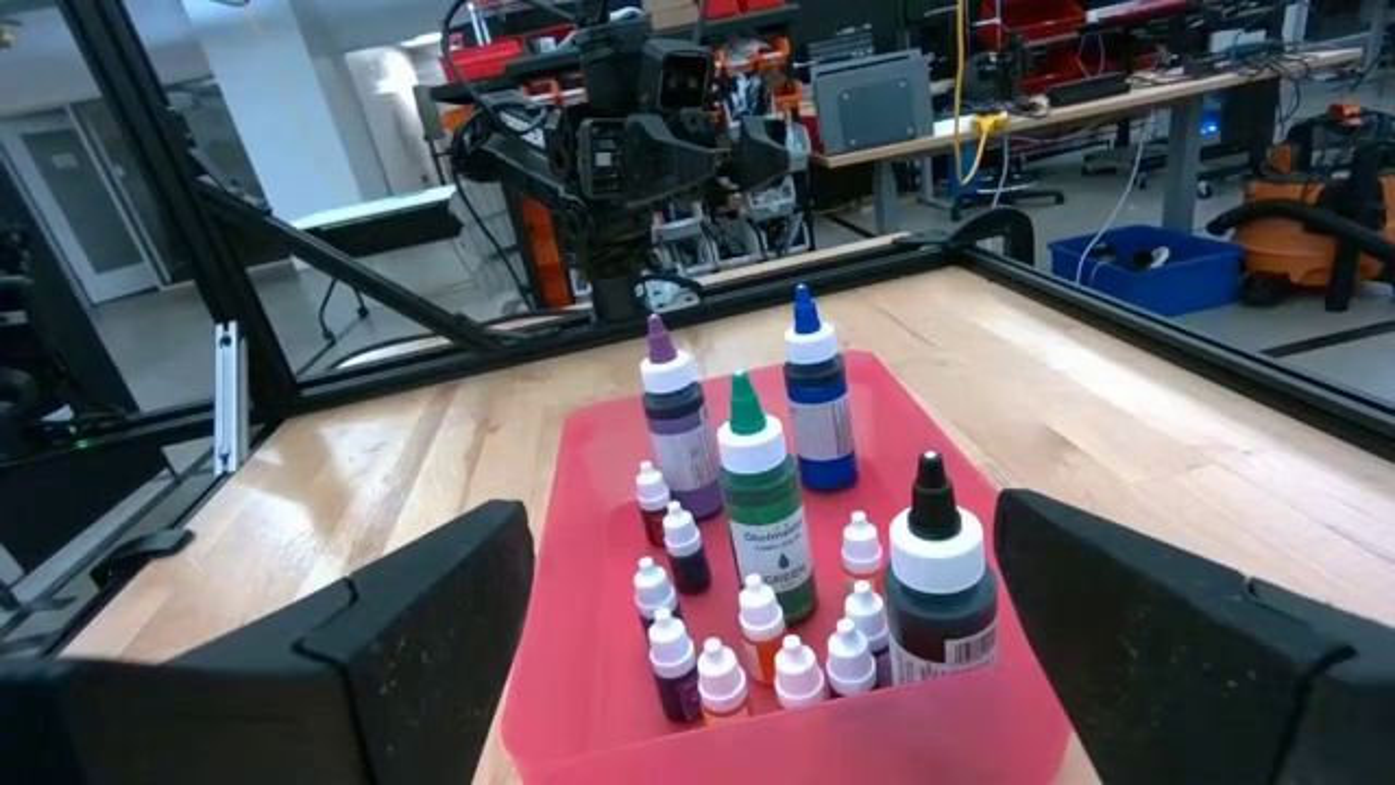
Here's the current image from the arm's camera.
(1) Picture a shutter sliding down over the image from the top. Which gets covered first: the blue bottle at (816,378) or the green bottle at (763,500)?
Solution: the blue bottle
(2) Treating the picture as a map oriented with south at the top, which is further south: the blue bottle at (816,378) or the dark food coloring bottle at (942,587)?
Solution: the blue bottle
(3) From the camera's view, the purple-tipped bottle at (676,406) is on which side of the dark food coloring bottle at (942,587): left or right?
Solution: left
(4) Poking the purple-tipped bottle at (676,406) so it drifts away from the dark food coloring bottle at (942,587): left or right side, as the camera sees it?
Solution: right
